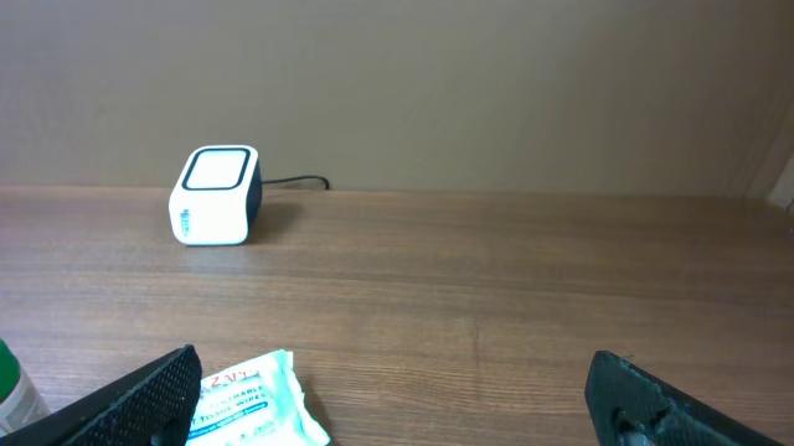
How far must the fingertips go to be at the teal packet (inches)?
7.6
